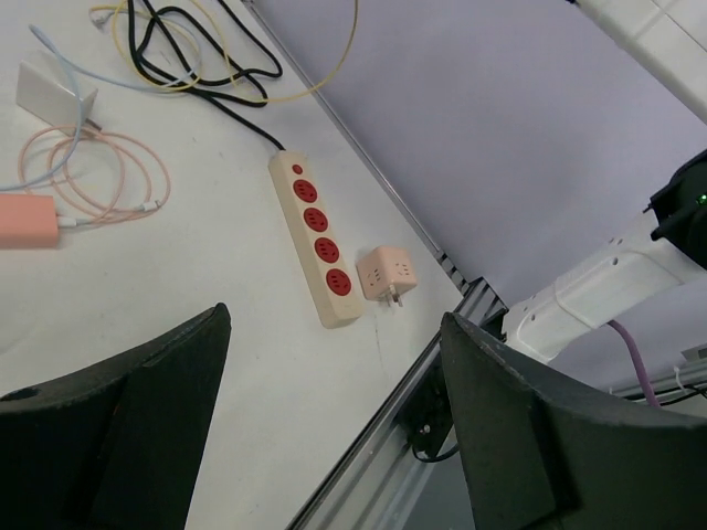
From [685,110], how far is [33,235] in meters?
0.751

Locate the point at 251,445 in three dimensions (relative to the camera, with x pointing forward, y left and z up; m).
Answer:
(0.402, 0.094, -0.166)

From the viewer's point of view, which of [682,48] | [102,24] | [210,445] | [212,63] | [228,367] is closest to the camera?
[682,48]

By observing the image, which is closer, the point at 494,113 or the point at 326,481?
the point at 326,481

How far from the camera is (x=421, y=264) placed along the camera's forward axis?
72.2 centimetres

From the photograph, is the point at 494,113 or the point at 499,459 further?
the point at 494,113

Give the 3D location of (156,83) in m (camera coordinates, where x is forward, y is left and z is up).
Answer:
(0.537, 0.245, 0.231)

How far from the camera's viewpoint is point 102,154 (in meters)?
0.448

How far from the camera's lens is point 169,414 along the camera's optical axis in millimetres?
101

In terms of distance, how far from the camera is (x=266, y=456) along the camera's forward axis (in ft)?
1.333

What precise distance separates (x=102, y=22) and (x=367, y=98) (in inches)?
16.85

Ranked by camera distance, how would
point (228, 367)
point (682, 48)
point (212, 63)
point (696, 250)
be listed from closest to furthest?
point (682, 48)
point (696, 250)
point (228, 367)
point (212, 63)

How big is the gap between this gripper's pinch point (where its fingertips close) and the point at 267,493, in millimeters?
313

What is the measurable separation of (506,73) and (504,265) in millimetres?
323

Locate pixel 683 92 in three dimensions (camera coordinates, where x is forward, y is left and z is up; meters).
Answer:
(0.294, -0.227, 0.121)

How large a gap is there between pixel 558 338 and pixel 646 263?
0.117m

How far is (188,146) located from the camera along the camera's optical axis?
0.526 m

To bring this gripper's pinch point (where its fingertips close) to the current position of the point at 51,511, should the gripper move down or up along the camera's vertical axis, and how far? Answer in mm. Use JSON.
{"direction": "down", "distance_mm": 20}

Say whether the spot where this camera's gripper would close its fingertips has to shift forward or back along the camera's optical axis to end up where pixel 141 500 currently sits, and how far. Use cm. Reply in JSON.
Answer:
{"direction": "back", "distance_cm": 6.1}

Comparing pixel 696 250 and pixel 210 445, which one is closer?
pixel 696 250

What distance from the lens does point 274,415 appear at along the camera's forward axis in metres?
0.431

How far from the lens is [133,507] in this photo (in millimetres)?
85

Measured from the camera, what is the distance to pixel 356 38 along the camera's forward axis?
75.8cm

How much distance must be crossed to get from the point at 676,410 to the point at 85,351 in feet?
2.724

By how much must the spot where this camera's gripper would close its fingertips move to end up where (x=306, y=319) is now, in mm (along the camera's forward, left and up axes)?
(364, 48, -44)

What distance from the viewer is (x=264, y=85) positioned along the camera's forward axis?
2.238ft

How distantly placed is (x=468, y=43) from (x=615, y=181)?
306 millimetres
